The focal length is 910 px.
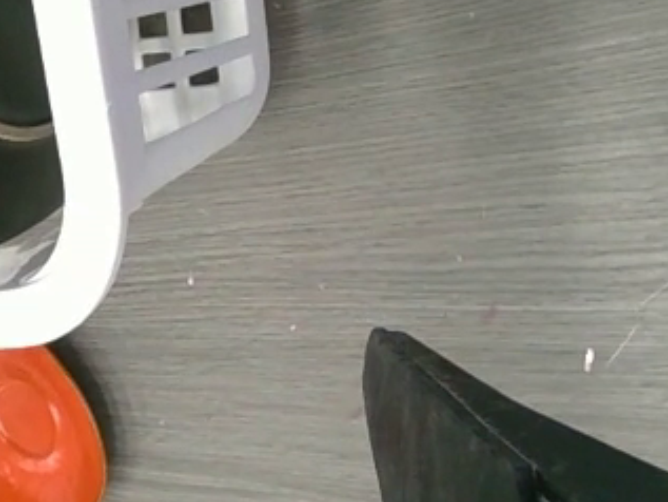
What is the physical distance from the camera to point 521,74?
30.8 centimetres

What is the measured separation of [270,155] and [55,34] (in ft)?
0.534

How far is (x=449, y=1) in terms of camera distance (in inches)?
12.17

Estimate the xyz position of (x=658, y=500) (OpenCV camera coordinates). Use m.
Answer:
(0.027, 0.021, 0.084)

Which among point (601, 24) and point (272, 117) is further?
point (272, 117)

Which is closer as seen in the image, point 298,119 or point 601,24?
point 601,24

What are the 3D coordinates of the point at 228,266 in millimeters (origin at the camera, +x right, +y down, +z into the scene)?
(-45, 6, 379)

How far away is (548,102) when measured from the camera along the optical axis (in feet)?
1.010

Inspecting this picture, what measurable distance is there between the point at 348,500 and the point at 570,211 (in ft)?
0.514

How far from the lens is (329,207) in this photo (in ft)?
1.152

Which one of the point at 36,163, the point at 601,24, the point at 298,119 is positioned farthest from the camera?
the point at 298,119

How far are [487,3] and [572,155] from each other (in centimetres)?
5.6

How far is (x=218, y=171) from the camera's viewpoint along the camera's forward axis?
366 mm

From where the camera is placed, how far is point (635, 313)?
1.048 feet

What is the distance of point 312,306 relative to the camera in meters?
0.369

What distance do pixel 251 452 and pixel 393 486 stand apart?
0.282m

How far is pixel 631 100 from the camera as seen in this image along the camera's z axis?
0.298m

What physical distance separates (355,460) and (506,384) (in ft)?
0.251

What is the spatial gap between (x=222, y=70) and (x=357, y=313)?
0.113 metres

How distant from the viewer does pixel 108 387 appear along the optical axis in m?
0.431

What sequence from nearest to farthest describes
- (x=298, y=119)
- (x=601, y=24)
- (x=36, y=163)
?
(x=36, y=163)
(x=601, y=24)
(x=298, y=119)

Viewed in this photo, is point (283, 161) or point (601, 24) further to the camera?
point (283, 161)

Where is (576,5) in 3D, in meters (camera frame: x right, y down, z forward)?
(0.072, -0.075, 0.295)
